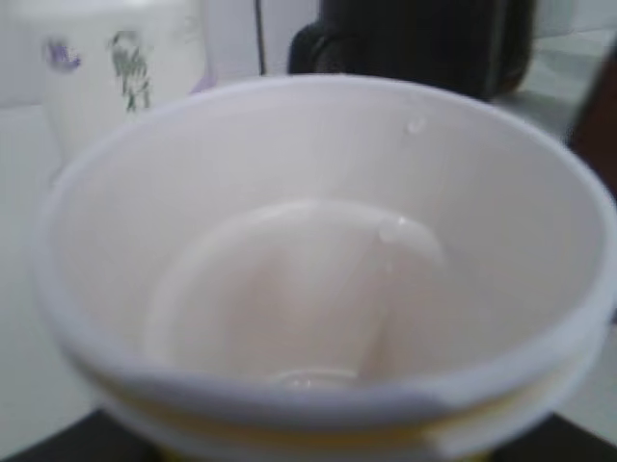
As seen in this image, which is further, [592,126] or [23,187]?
[23,187]

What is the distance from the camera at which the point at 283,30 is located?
14.19 inches

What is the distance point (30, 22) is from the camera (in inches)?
5.28

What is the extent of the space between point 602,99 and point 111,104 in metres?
0.156

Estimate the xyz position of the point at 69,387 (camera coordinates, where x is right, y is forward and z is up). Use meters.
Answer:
(-0.071, 0.143, -0.052)

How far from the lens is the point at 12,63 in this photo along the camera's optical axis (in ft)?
1.025

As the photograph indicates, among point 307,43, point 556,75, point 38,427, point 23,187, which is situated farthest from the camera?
point 556,75

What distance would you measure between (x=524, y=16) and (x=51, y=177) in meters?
0.280

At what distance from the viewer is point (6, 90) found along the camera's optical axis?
0.319 m

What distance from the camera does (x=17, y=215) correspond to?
0.216 m

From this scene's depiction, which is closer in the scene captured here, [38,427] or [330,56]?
[38,427]

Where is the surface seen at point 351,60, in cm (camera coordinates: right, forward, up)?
(1.8, 20.1, 6.6)

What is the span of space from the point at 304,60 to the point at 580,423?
151 mm

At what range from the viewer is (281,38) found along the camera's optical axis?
0.364 m

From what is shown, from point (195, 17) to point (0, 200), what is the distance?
14.5 centimetres

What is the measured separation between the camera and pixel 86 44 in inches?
5.46

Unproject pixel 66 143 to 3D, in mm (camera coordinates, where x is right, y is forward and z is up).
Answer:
(-77, 152, 23)

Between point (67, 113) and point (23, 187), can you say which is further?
point (23, 187)

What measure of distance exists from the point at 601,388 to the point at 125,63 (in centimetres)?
16.9

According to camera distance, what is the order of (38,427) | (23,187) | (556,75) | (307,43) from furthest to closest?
(556,75) > (23,187) > (307,43) > (38,427)

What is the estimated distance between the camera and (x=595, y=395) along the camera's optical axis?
13.5 centimetres

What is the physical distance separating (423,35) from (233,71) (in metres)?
0.208

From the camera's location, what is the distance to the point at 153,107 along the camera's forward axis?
0.155 metres
